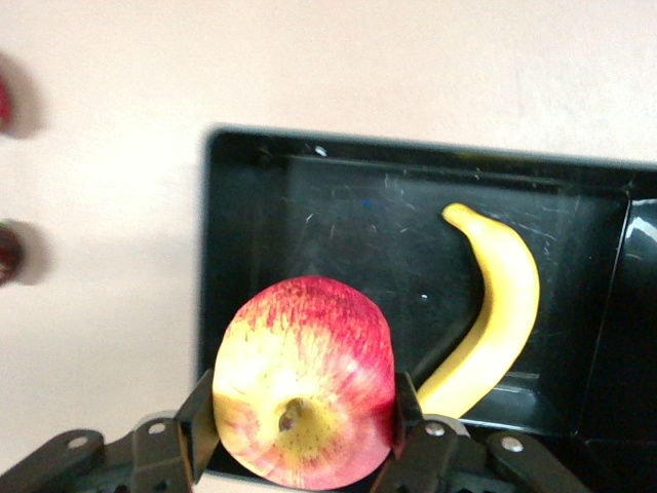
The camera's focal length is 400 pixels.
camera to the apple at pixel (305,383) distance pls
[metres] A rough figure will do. 0.13 m
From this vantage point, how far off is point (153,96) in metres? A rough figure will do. 0.34 m
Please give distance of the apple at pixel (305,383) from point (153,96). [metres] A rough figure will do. 0.32 m
